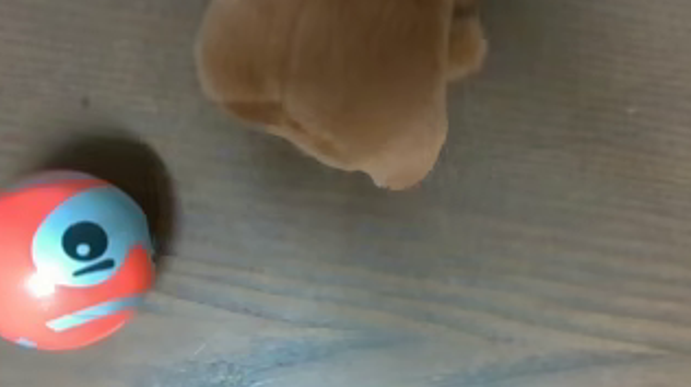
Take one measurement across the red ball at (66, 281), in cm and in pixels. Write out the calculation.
True size ≈ 5.6 cm
Edges: (21, 185), (94, 341)
Apparent size = √((94 - 21)² + (341 - 185)²) = 172 px
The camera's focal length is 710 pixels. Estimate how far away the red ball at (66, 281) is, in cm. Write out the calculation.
Depth = focal length · true size / apparent size = 710 · 5.6 / 172 = 23.1 cm
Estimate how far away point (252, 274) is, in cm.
27.5
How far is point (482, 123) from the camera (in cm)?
28.6
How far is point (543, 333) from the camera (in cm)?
28.8
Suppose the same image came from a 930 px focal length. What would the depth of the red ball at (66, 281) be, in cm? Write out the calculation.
Depth = focal length · true size / apparent size = 930 · 5.6 / 172 = 30.3 cm
